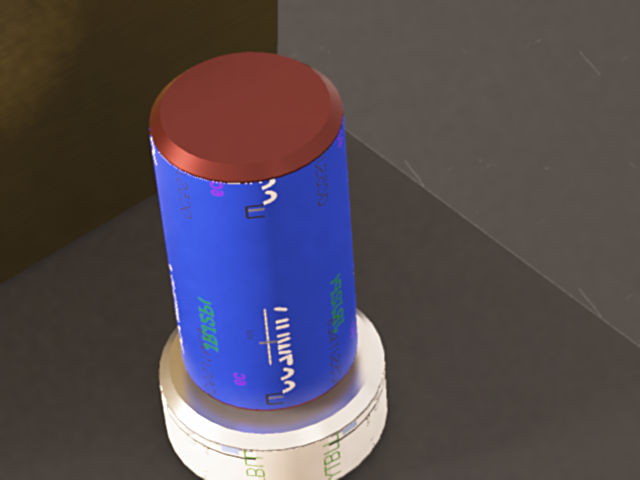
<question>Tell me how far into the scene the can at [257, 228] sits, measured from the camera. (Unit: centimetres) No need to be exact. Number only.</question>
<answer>75</answer>
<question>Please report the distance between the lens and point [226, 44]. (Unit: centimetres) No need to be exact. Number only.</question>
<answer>92</answer>
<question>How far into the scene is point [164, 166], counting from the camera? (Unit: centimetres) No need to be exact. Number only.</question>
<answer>75</answer>
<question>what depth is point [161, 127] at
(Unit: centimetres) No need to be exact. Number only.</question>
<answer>75</answer>
